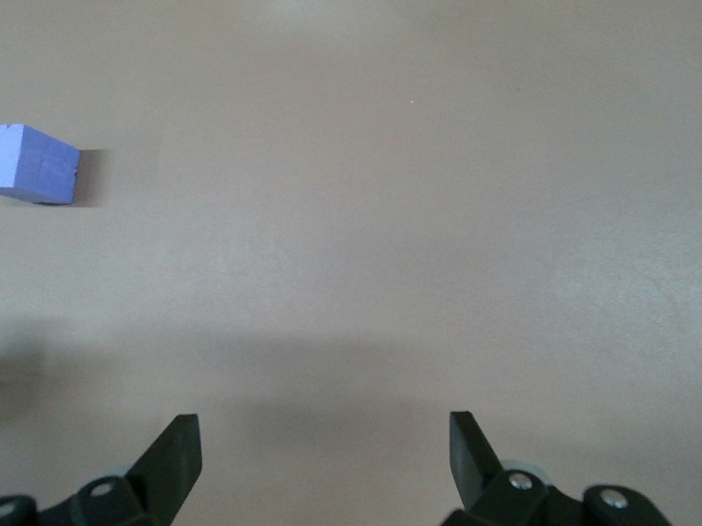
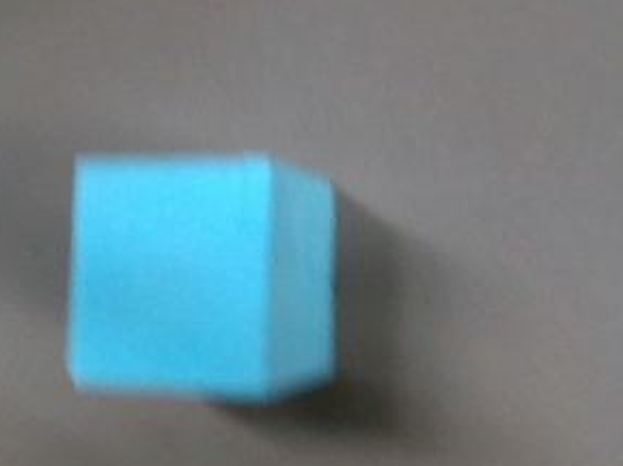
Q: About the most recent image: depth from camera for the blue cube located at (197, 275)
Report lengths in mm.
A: The blue cube located at (197, 275) sits about 222 mm away.
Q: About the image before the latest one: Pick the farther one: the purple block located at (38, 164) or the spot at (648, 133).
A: The purple block located at (38, 164) is the more distant one.
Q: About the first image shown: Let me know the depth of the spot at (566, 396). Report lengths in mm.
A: The depth is 290 mm.
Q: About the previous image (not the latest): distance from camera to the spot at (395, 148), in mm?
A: Looks like 345 mm.
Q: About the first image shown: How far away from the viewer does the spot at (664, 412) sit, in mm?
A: Approximately 274 mm.
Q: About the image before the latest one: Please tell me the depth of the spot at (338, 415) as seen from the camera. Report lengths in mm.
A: It's 330 mm away.
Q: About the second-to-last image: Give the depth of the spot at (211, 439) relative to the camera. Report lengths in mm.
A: Somewhere near 358 mm.
